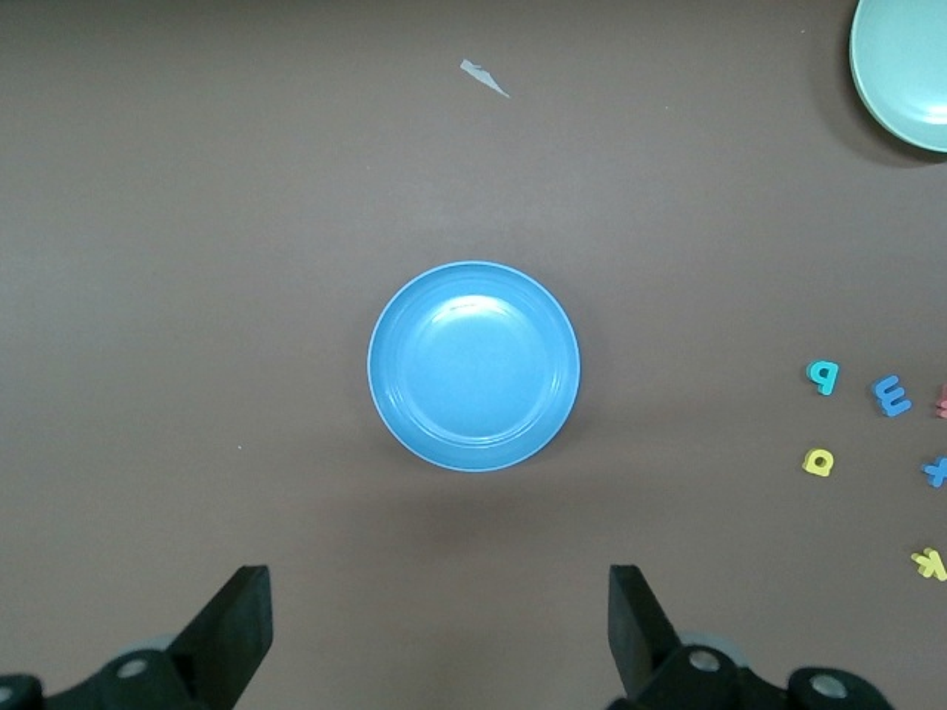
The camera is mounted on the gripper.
forward gap from fingertips along the gripper's pointing direction to the blue plate at 471,348: 396 mm
offset from gripper axis to the blue plate at 471,348: right: 3 mm, then up: 40 mm
